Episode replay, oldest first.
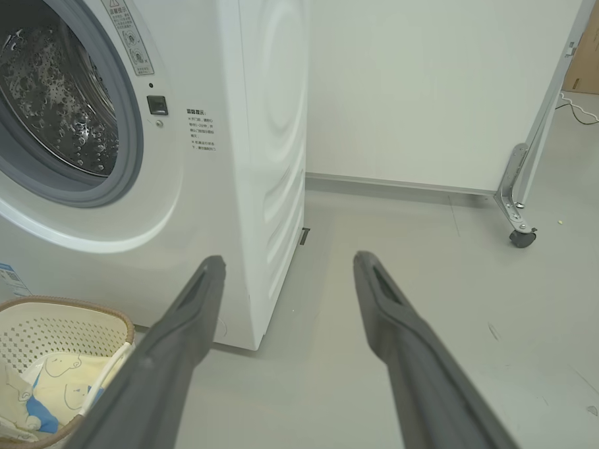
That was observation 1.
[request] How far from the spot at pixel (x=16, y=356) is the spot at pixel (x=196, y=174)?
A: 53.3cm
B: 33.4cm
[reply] A
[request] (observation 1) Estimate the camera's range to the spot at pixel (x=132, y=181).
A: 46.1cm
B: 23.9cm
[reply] A
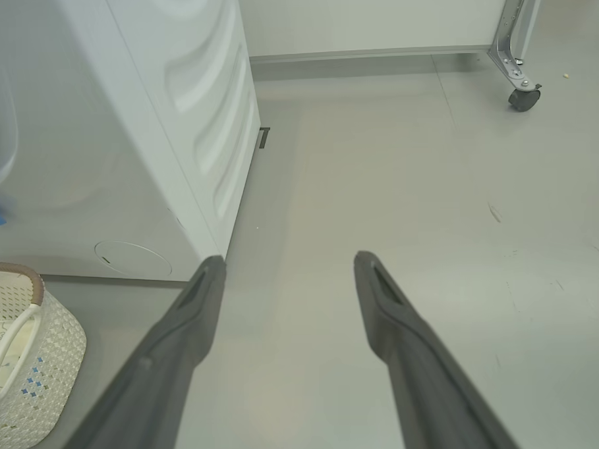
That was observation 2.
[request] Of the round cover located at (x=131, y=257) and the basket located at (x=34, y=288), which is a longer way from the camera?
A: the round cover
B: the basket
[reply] A
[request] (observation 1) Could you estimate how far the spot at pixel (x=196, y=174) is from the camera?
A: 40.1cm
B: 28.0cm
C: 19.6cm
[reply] A
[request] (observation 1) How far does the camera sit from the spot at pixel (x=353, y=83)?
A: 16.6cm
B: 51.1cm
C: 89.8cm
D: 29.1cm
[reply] C
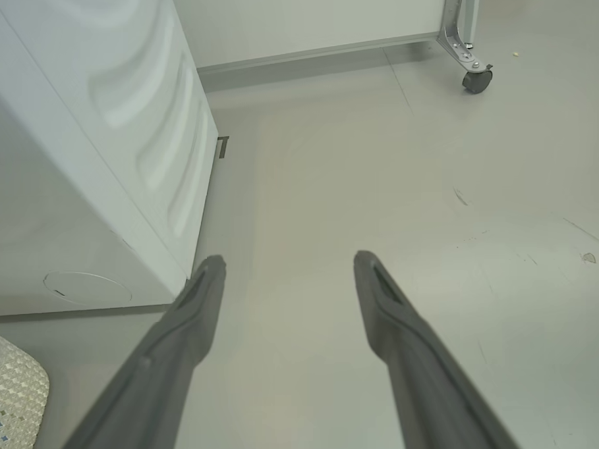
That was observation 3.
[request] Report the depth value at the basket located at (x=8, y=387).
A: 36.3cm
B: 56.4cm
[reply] A
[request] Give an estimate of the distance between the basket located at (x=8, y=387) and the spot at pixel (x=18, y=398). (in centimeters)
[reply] 2.2cm
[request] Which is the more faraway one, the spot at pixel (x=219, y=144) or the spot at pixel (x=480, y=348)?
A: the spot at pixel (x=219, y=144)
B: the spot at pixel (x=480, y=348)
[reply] A
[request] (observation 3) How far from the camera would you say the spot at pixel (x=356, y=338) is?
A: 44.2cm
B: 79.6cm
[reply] A
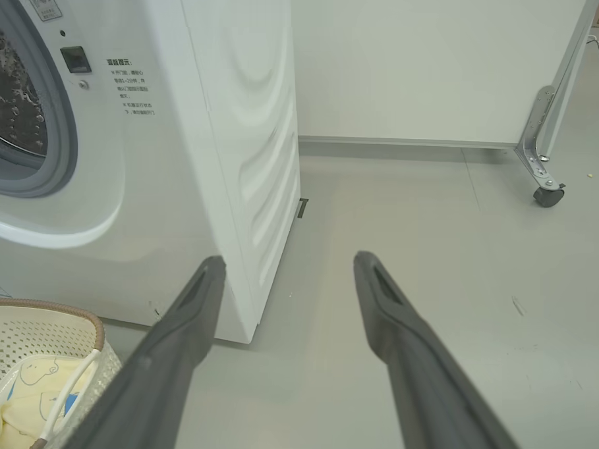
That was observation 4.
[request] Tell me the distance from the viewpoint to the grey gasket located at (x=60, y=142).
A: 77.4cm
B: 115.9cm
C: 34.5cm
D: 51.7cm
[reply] C
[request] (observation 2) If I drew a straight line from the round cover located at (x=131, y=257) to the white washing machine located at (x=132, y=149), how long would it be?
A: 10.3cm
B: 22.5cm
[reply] B
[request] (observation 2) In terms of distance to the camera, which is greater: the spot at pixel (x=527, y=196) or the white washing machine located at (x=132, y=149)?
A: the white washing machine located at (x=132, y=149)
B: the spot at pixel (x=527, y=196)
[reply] B
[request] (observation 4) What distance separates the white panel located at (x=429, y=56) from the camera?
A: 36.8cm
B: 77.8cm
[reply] B
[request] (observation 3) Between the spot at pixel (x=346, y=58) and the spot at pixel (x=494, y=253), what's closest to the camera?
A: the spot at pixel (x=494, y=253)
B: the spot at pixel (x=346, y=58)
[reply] A
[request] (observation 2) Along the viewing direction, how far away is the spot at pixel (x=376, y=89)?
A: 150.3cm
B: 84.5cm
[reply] B
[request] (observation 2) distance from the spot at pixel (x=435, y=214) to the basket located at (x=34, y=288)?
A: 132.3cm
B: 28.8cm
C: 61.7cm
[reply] C
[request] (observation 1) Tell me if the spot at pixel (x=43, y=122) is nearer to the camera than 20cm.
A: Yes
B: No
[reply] B
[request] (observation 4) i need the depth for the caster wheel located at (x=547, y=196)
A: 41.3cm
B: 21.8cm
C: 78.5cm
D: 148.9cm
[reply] C
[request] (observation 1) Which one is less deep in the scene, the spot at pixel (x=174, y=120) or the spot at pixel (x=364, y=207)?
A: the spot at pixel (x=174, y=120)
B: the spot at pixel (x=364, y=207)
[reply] A
